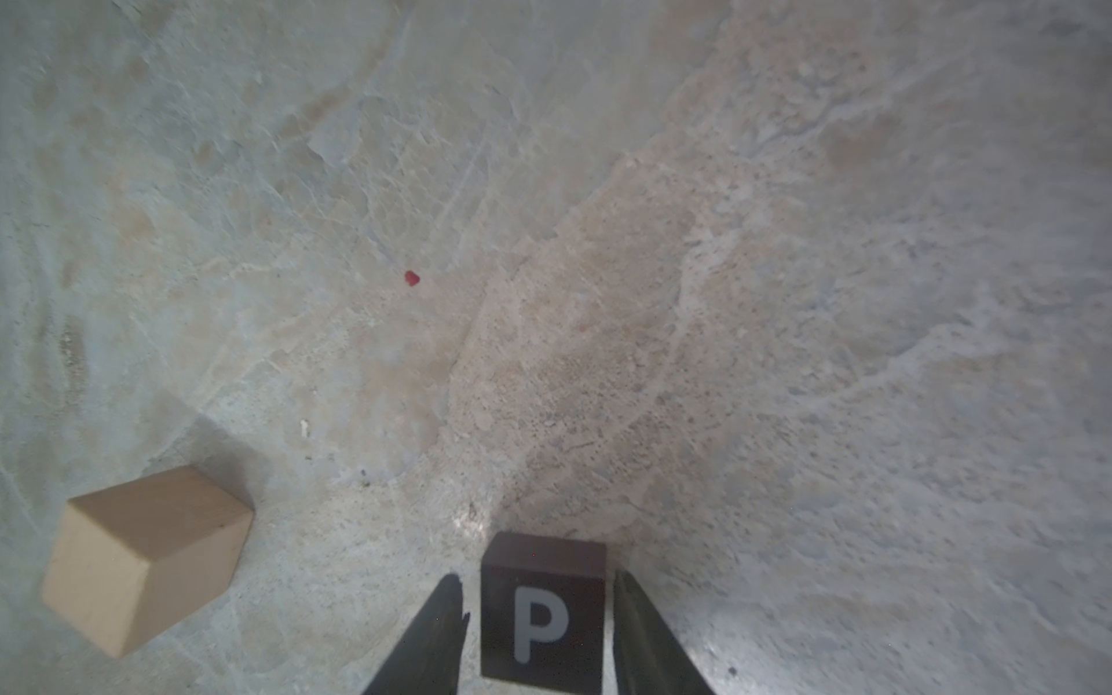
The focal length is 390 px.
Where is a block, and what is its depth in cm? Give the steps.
Position in the image: (542, 577)
Opposite edges: (481, 610), (603, 615)
Size in the image = sqrt((603 - 481)^2 + (615 - 610)^2) = 122 px
Real size ≈ 2.6 cm
Distance = focal length * real size / size in the image = 390 * 2.6 / 122 = 8.3 cm
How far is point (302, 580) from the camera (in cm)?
11.8
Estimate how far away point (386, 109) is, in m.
0.102
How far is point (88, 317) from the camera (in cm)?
12.7
